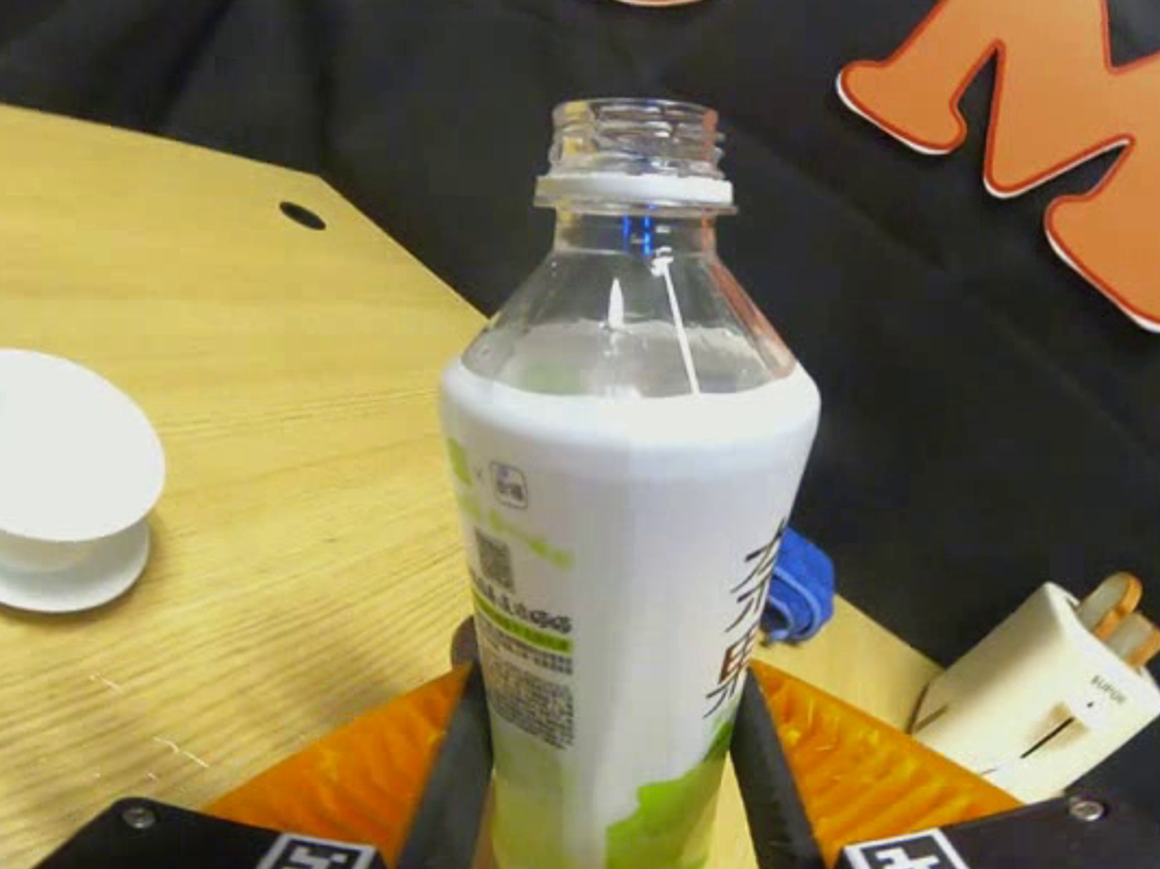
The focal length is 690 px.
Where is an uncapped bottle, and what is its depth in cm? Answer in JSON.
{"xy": [620, 524], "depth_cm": 7.6}
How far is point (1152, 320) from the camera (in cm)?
40.0
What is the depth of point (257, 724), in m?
0.17
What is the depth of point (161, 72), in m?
0.66
